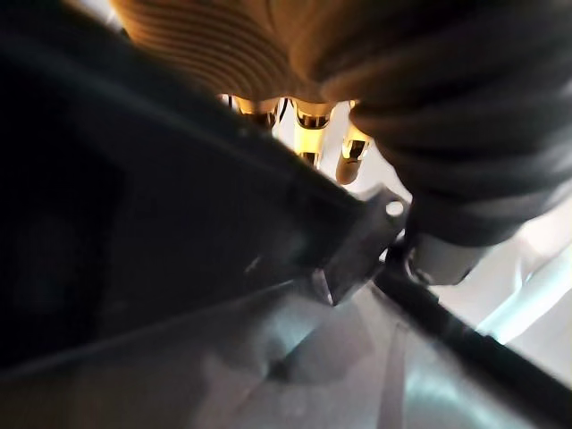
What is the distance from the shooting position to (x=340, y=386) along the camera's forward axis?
0.220 ft

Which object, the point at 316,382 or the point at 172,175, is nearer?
the point at 172,175

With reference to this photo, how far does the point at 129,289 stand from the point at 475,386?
0.362 ft

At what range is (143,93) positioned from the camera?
3.2 centimetres

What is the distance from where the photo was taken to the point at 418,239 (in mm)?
77

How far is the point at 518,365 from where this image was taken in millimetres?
103

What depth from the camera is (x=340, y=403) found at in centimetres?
6.5

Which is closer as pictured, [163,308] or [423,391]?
[163,308]

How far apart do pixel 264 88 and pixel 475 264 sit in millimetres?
77

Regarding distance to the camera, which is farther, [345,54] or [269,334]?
[269,334]

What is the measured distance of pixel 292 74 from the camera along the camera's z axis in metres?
0.053

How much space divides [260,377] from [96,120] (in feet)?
0.186

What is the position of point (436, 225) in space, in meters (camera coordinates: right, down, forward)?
(0.034, 0.000, 0.066)

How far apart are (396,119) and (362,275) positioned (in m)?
0.050

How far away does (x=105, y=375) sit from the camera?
0.042m

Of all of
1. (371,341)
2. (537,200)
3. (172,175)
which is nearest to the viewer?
(172,175)

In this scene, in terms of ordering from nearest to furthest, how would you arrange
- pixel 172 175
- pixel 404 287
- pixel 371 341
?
pixel 172 175, pixel 371 341, pixel 404 287

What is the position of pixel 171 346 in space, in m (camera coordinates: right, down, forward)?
(-0.023, 0.023, 0.051)

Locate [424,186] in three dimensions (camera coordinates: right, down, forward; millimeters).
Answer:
(28, -8, 58)

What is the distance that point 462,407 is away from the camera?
0.086 m

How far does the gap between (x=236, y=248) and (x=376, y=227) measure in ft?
0.152

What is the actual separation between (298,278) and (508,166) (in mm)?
63

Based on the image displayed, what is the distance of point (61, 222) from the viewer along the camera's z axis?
1.31 inches
